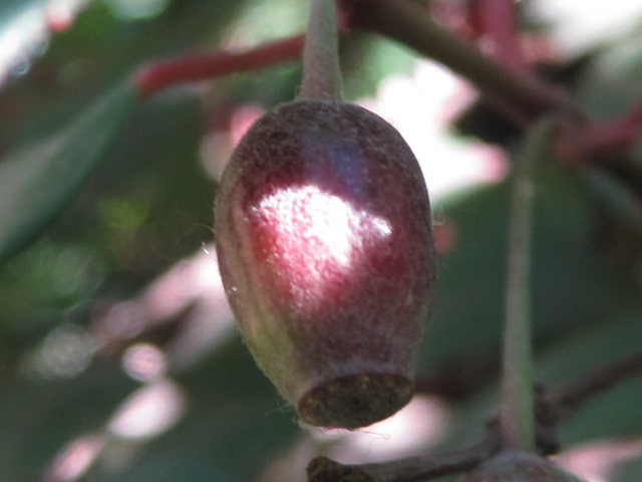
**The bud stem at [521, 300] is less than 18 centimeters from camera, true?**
Yes.

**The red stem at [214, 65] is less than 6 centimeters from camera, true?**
No.

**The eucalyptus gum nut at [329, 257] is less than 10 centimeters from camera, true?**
Yes.

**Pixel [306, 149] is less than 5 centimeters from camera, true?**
No.

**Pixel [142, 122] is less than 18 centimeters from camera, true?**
Yes.

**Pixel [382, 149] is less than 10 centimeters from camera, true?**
Yes.

